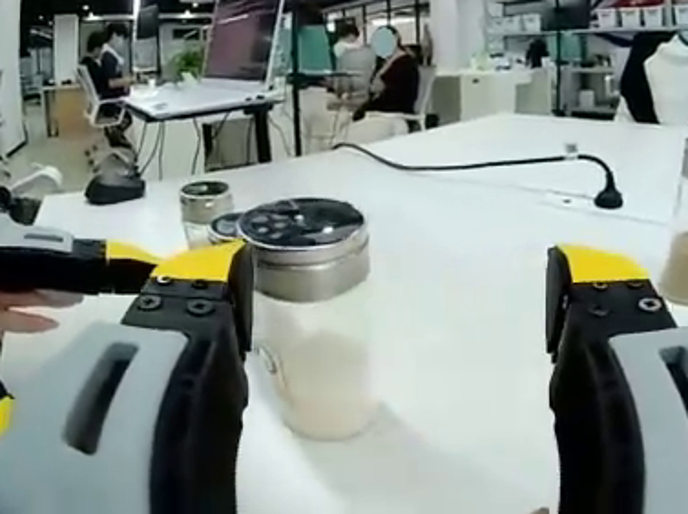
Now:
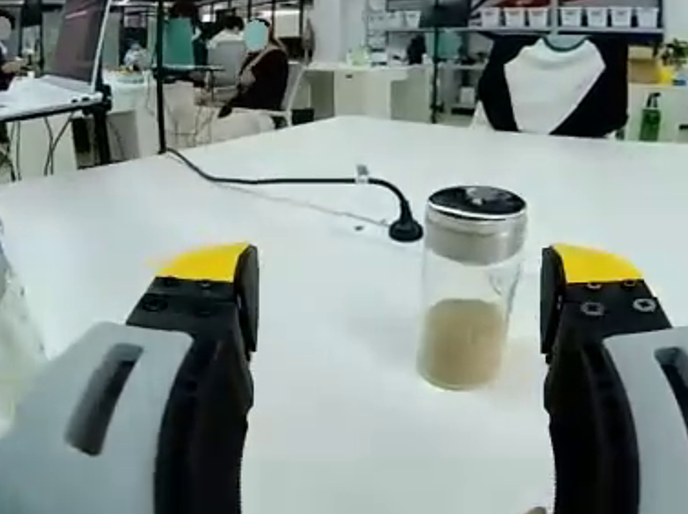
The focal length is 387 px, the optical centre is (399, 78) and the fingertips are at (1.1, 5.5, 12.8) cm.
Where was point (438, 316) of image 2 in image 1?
[682, 244]
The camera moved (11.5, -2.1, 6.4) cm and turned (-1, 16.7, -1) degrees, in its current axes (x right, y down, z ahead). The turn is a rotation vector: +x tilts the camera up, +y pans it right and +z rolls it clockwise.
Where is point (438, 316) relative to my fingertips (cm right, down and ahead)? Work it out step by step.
Match in image 1: (682, 244)
Lens distortion: too large to triangulate
Depth ≈ 18.3 cm
Right of the camera ≈ 2.2 cm
Down from the camera ≈ 13.1 cm
From the fingertips = (right, down, depth) − fingertips = (2.2, 13.1, 18.3) − (1.1, 5.5, 12.8) = (1.1, 7.6, 5.5) cm
Between the fingers? no
